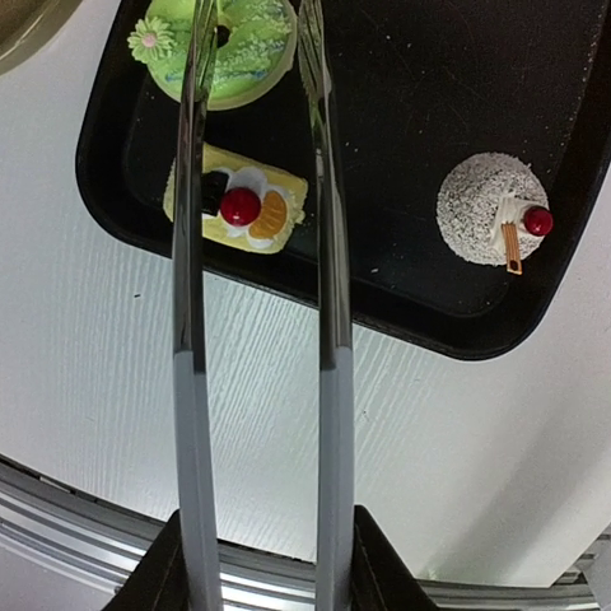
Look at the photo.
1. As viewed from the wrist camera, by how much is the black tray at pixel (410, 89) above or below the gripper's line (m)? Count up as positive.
0.098
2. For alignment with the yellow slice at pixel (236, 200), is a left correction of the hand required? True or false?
true
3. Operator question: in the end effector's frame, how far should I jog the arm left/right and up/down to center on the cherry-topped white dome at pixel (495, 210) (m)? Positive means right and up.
[0.098, 0.049]
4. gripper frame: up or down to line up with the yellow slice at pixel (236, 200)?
up
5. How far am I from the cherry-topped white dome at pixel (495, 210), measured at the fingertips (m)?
0.155
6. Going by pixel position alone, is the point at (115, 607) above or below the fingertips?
below
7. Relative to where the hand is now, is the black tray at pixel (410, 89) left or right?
right
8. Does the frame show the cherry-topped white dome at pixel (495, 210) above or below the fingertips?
above
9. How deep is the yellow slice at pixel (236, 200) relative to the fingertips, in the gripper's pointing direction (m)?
0.091
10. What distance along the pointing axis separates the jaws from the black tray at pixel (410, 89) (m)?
0.148
